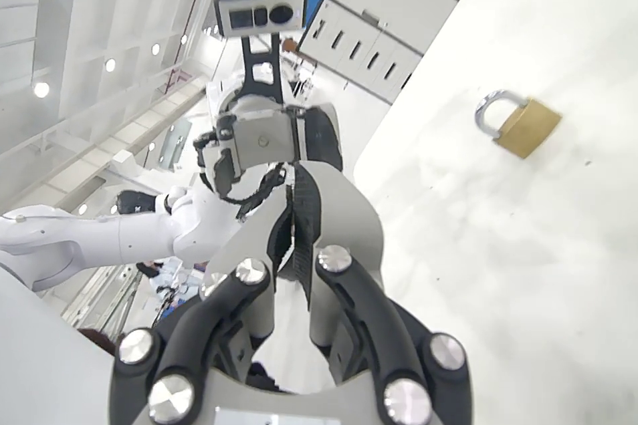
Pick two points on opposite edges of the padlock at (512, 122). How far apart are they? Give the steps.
Actual size ~ 4.3 cm
Edge pixels: (499, 146), (528, 97)
Apparent size = sqrt((528 - 499)**2 + (146 - 97)**2) = 57 px
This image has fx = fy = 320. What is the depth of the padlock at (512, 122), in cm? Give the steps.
Distance from the camera = focal length * actual size / apparent size = 320 * 4.3 / 57 = 24.1 cm
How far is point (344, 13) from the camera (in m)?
2.064
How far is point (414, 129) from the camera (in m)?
0.487
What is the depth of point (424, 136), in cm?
45.0
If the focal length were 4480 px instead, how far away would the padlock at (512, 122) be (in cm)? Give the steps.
Distance from the camera = focal length * actual size / apparent size = 4480 * 4.3 / 57 = 338.0 cm
